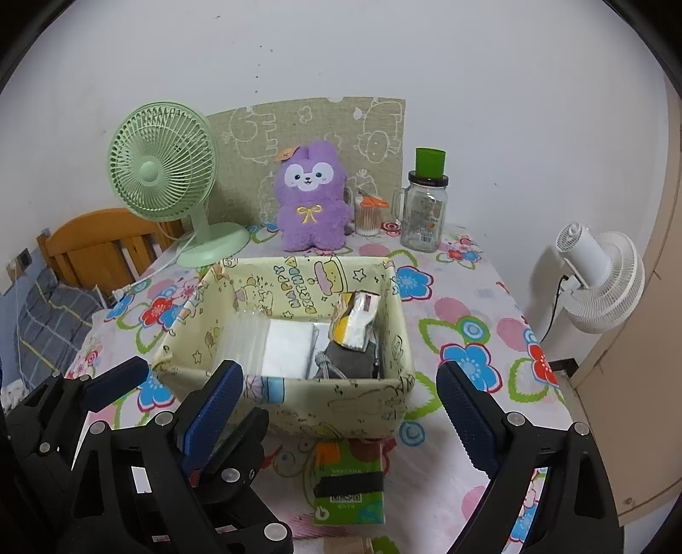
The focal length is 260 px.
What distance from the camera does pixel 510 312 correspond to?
1.082 ft

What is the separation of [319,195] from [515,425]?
443 mm

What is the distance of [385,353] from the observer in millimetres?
212

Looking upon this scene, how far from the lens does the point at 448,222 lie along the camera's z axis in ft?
1.858

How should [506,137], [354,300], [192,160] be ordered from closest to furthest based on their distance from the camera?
1. [354,300]
2. [192,160]
3. [506,137]

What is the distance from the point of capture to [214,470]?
73 mm

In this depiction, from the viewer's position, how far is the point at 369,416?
0.173 meters

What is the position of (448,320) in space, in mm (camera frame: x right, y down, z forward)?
(144, 38, 324)

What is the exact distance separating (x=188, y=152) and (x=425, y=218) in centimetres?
40.1

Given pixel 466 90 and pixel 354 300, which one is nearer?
pixel 354 300

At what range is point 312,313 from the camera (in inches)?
11.92

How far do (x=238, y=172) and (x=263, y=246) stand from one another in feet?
0.649

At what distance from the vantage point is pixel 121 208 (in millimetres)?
536

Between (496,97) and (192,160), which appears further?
(496,97)

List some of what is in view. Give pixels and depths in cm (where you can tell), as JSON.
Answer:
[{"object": "white pack", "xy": [290, 349], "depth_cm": 26.1}, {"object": "yellow tissue pack", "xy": [354, 324], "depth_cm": 21.7}, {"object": "green tissue pack", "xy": [349, 486], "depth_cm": 15.7}, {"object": "purple plush", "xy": [313, 196], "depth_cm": 43.9}, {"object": "white fan", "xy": [596, 281]}, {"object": "yellow cartoon-print fabric box", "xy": [341, 400], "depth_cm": 15.6}]

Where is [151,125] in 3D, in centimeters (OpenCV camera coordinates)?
(-28.4, -25.1, 26.0)

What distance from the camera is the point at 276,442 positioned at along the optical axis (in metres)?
0.208

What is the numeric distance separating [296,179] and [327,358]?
13.85 inches
